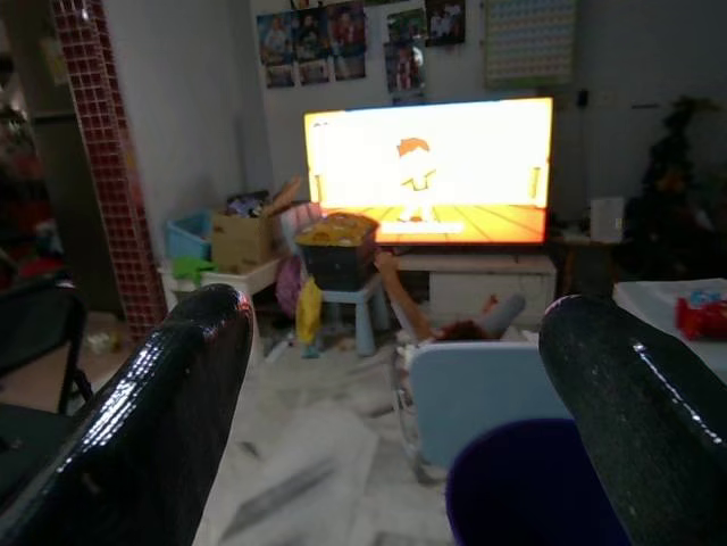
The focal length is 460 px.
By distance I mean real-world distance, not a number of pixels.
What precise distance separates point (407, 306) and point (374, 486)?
48.9 centimetres

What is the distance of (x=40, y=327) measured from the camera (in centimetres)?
85.5

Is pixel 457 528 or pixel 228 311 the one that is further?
pixel 457 528

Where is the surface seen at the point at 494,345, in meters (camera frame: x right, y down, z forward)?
(0.185, 0.111, 0.658)

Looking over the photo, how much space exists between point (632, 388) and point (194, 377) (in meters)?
0.067

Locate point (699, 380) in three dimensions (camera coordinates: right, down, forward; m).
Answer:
(0.046, 0.016, 0.063)

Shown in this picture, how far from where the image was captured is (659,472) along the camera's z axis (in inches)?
2.51

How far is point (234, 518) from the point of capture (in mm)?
1157

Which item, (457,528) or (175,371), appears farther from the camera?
(457,528)

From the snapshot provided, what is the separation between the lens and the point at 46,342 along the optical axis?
2.907 ft

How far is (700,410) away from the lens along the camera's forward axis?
2.36 inches

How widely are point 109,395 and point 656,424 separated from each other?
76 mm

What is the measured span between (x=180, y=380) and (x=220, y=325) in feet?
0.039

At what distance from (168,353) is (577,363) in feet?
0.228

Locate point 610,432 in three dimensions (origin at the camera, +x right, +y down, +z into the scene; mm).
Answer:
(39, 26, 73)

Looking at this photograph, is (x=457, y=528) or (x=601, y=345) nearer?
(x=601, y=345)

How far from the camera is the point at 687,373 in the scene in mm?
64

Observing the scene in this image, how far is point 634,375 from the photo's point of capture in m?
0.069

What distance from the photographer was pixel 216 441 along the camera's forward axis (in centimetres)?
8.2

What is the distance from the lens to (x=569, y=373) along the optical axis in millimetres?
85
